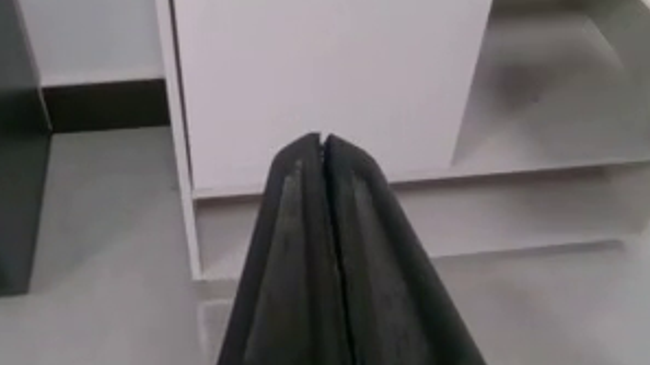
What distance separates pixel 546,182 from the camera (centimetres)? 87.6
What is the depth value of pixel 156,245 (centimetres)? 81.4
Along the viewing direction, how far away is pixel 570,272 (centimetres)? 83.4
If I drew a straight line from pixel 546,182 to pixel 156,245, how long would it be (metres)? 0.467
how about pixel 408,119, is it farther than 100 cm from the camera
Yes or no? no
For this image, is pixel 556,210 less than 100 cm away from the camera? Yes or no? yes
